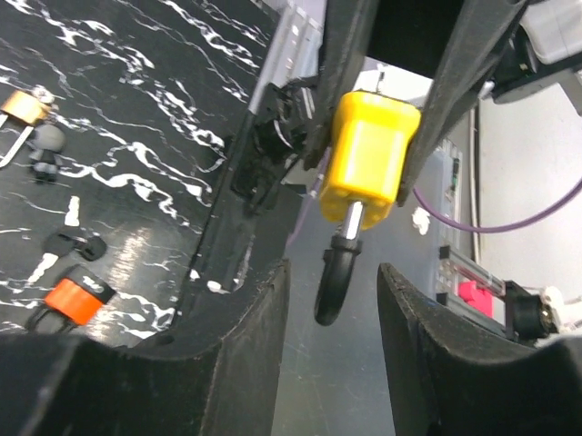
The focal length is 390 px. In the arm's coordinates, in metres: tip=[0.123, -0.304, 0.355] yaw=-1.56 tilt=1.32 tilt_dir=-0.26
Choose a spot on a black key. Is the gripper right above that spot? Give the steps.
Black key: at (94, 249)
Where the gripper would land: (87, 317)
Error right in the picture ~ -0.002 m
Error up in the picture ~ 0.068 m
Picture right, in the arm's axes = (cos(yaw), sin(yaw)) = (cos(-1.56), sin(-1.56)) = (0.011, -1.000)
Picture up, in the arm's axes = (-sin(yaw), cos(yaw)) = (1.000, 0.011)
Move = error right * picture right + error up * picture up = -0.002 * (0.011, -1.000) + 0.068 * (1.000, 0.011) = (0.068, 0.003) m
New position = tip + move = (0.123, -0.304) + (0.068, 0.003) = (0.191, -0.301) m
Length of the move = sqrt(0.068**2 + 0.003**2) = 0.068 m
Lined up (within 0.02 m)? 0.068 >= 0.02, so no
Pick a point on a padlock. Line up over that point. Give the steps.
Padlock: at (27, 106)
Where the gripper would land: (87, 317)
Error right in the picture ~ -0.085 m
Error up in the picture ~ 0.193 m
Picture right, in the arm's axes = (cos(yaw), sin(yaw)) = (cos(-1.56), sin(-1.56)) = (0.011, -1.000)
Picture up, in the arm's axes = (-sin(yaw), cos(yaw)) = (1.000, 0.011)
Move = error right * picture right + error up * picture up = -0.085 * (0.011, -1.000) + 0.193 * (1.000, 0.011) = (0.192, 0.087) m
New position = tip + move = (0.123, -0.304) + (0.192, 0.087) = (0.315, -0.217) m
Length of the move = sqrt(0.192**2 + 0.087**2) = 0.211 m
Lined up to begin with (within 0.02 m)? 0.211 >= 0.02, so no
